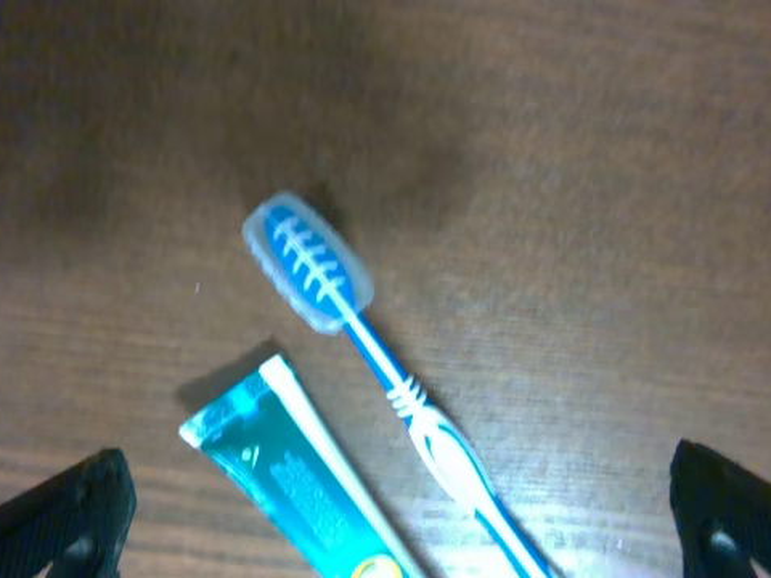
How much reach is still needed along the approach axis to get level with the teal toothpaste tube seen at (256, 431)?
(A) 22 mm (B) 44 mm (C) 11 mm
(B) 44 mm
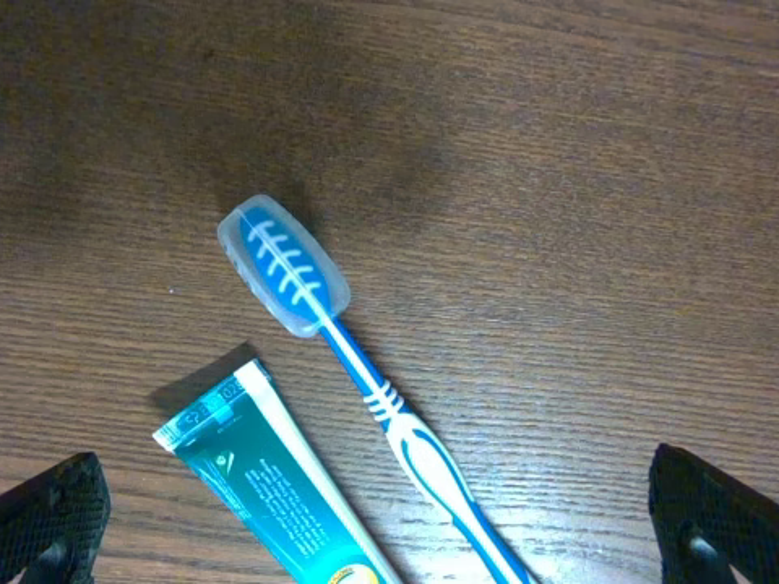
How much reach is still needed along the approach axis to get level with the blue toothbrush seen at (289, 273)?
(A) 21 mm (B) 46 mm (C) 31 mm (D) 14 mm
(B) 46 mm
